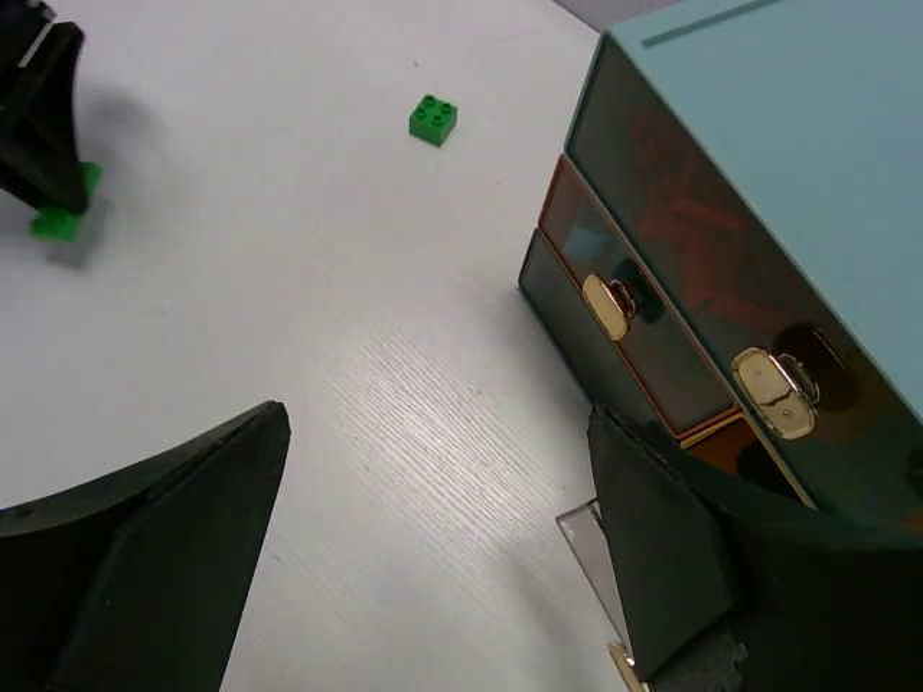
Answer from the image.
### Is the tan handle located at (610, 302) positioned less than 8.4 centimetres from the arm's fingertips? Yes or no?
no

### Distance from the end of the fingers to the green lego located at (434, 118), please. Round it.
40 centimetres, roughly.

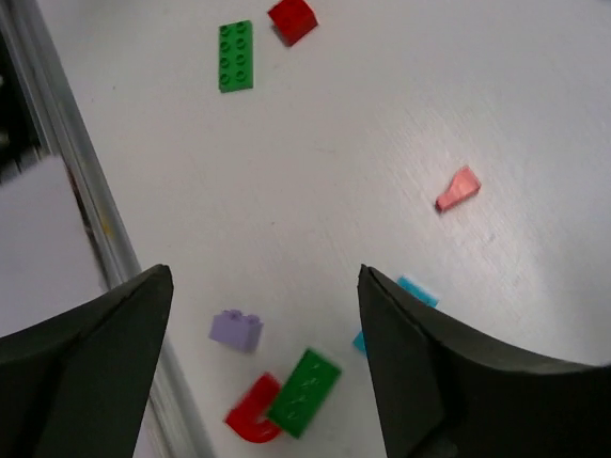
### Is the red lego located at (293, 16) positioned less than 20 centimetres from the arm's fingertips? Yes or no?
no

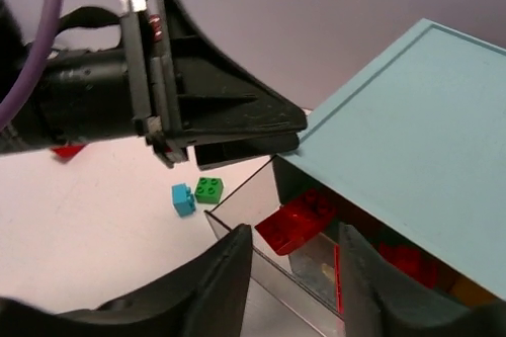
### Is the red lego located at (299, 220) positioned less than 8 centimetres from the arm's fingertips? Yes or no?
no

